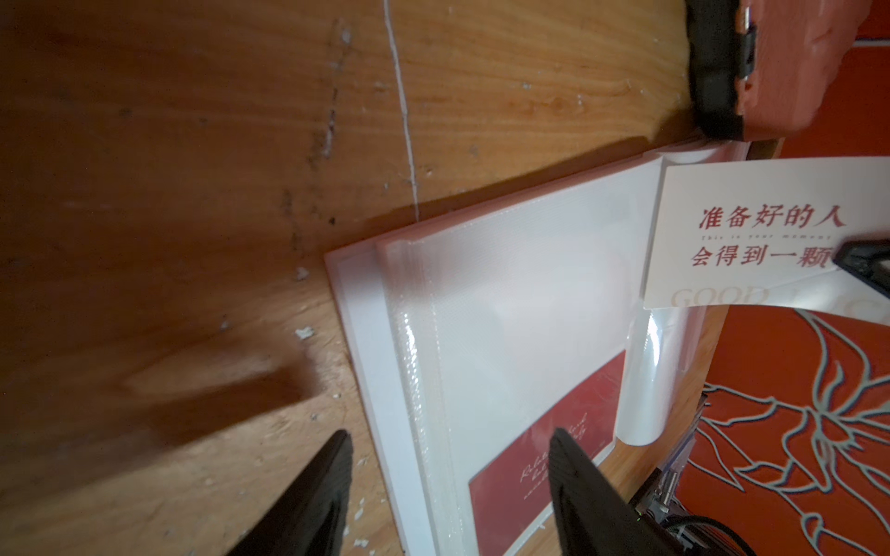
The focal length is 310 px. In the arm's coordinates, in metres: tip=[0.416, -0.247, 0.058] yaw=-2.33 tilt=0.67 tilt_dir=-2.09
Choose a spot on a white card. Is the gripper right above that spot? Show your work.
White card: at (755, 223)
Going straight down, the gripper lands at: (402, 392)
Error right in the picture ≈ 0.209 m
Error up in the picture ≈ 0.044 m
Picture right, in the arm's axes = (cos(yaw), sin(yaw)) = (cos(-2.33), sin(-2.33)) = (-0.688, -0.725)
Picture up, in the arm's axes = (-sin(yaw), cos(yaw)) = (0.725, -0.688)
Move = error right · picture right + error up · picture up = 0.209 · (-0.688, -0.725) + 0.044 · (0.725, -0.688) = (-0.112, -0.182) m
Target = tip + move = (0.416, -0.247) + (-0.112, -0.182) = (0.304, -0.429) m
Distance to move = √((-0.112)² + (-0.182)²) = 0.214 m
Lined up (within 0.02 m)? 0.214 ≥ 0.02, so no
